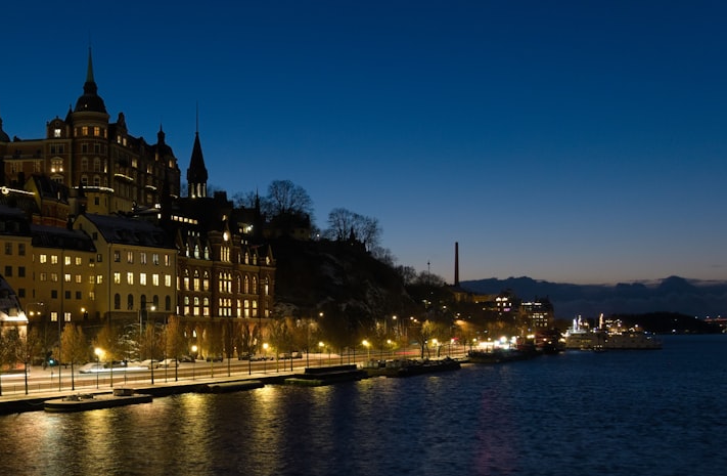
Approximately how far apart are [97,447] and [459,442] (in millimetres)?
22451

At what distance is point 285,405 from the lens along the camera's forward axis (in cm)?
7534

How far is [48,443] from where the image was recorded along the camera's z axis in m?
50.8

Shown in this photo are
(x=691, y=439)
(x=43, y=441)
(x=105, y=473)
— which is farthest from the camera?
(x=691, y=439)

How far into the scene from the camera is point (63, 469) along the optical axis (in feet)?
145

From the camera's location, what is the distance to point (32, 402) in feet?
212

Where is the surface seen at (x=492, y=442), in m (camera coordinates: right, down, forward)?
(8.22, 13.10, 57.95)

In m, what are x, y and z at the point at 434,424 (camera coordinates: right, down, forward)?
(5.18, 13.73, 66.53)

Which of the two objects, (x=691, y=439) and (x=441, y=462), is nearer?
(x=441, y=462)

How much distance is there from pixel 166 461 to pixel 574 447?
83.4 feet

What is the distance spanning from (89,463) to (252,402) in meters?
30.8

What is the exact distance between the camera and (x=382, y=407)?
77.0 meters

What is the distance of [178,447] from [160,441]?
2390 mm

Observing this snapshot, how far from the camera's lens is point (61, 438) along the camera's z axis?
5284 centimetres

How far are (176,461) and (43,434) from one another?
1176 cm

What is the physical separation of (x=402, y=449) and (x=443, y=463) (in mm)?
4690

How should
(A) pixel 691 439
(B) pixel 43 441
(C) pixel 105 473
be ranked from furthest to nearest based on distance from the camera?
1. (A) pixel 691 439
2. (B) pixel 43 441
3. (C) pixel 105 473

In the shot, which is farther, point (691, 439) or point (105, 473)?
point (691, 439)

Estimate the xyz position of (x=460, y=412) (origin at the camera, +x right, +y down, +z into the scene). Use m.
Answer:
(8.10, 14.57, 75.69)

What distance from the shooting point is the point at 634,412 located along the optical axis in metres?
78.8

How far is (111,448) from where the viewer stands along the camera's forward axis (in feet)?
166

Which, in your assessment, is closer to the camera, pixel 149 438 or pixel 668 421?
pixel 149 438

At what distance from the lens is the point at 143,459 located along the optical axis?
4752 cm
